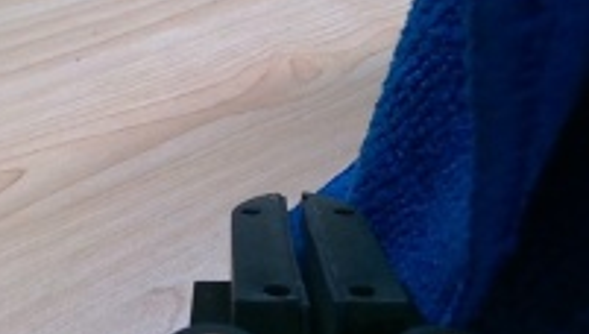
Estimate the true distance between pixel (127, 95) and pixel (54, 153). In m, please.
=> 0.036 metres.
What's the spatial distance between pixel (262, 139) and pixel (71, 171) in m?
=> 0.060 metres.
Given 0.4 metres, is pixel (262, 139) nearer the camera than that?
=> Yes.
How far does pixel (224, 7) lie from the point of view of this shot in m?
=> 0.262 metres.
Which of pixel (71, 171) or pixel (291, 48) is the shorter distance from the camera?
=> Pixel (71, 171).
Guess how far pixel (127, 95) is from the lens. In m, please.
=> 0.215 metres.
